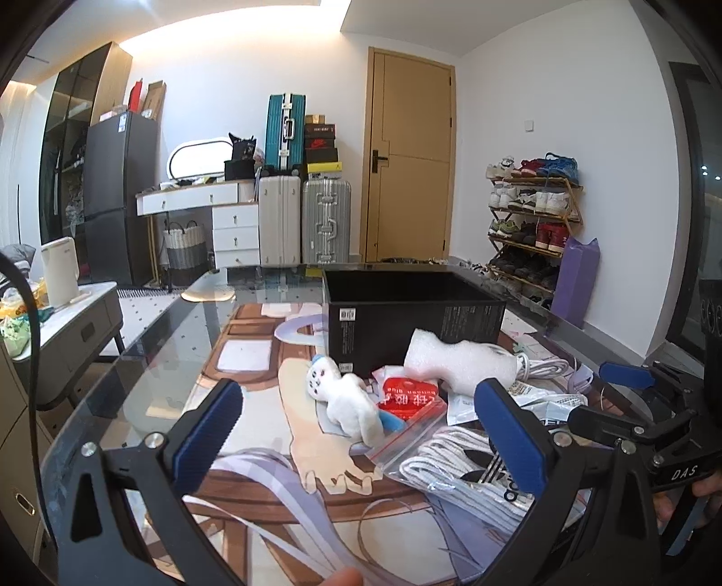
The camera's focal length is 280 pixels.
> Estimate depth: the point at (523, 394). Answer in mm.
180
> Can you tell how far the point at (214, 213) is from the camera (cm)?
172.1
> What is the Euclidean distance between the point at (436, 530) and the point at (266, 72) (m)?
2.810
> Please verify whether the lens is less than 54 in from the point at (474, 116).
No
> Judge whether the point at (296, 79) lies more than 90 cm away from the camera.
Yes
